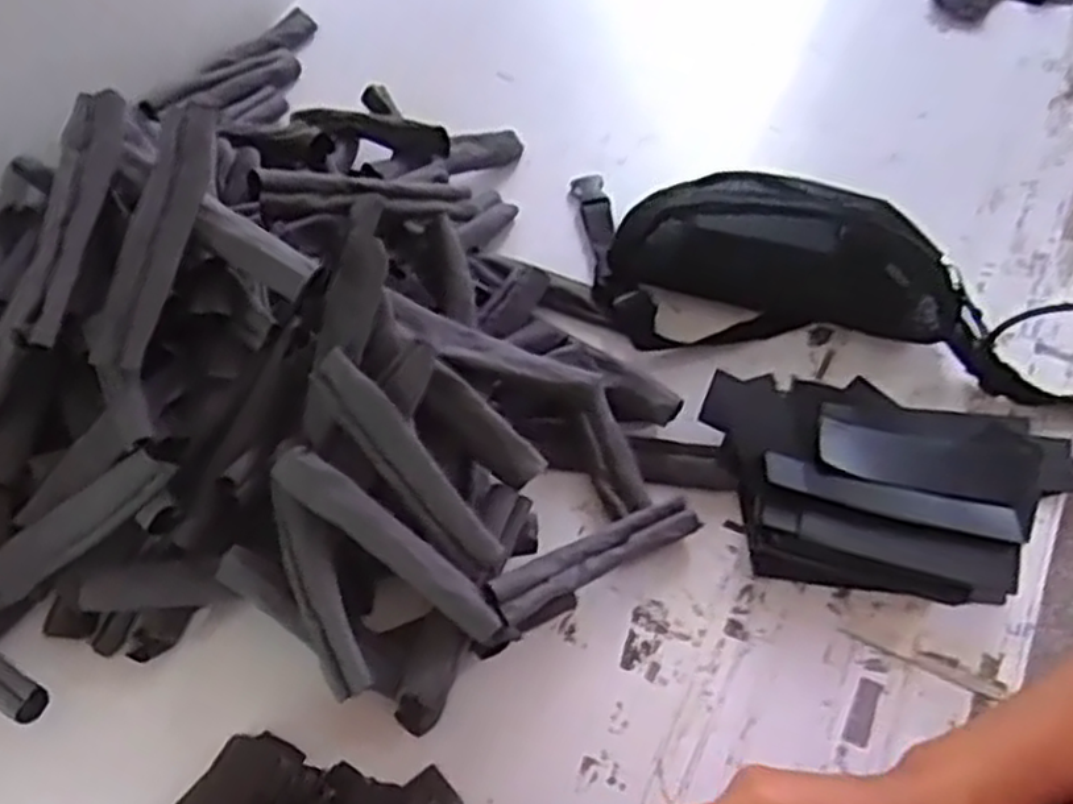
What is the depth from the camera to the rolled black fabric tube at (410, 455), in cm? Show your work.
Edges: (321, 361), (501, 570)
Physical size parallel to the image plane ≈ 19.5 cm
Apparent size = √((501 − 321)² + (570 − 361)²) = 276 px
Focal length ≈ 930 px
Distance = focal length × physical size / apparent size = 930 × 19.5 / 276 = 65.7 cm
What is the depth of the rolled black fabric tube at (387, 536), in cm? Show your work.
Edges: (281, 456), (506, 636)
Physical size parallel to the image plane ≈ 20.1 cm
Apparent size = √((506 − 281)² + (636 − 456)²) = 288 px
Distance = focal length × physical size / apparent size = 930 × 20.1 / 288 = 64.9 cm
